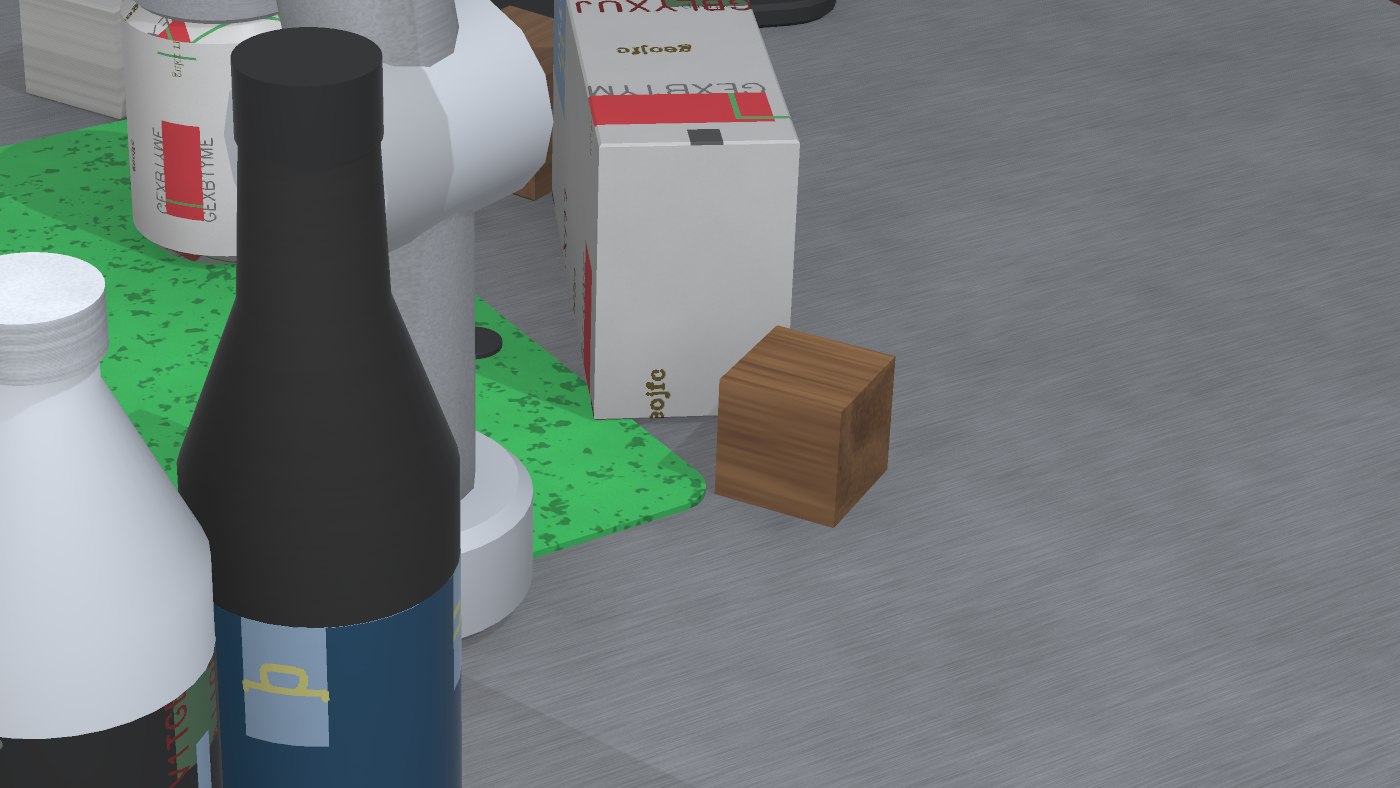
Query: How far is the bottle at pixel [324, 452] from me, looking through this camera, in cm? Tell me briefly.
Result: It's roughly 63.6cm from the lens.
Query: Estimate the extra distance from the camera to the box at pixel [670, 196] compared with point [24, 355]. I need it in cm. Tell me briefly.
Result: Around 34.1cm, I think.
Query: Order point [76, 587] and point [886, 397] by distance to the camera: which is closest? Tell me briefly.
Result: Pretty sure it's point [76, 587].
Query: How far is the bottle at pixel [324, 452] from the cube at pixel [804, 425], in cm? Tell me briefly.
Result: approx 28.5cm
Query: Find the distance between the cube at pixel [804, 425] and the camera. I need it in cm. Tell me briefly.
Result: 90.0cm or so.
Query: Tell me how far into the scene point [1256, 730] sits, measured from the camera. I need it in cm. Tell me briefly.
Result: About 82.8cm from the camera.
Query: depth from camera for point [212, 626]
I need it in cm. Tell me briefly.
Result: Estimated at 62.9cm.
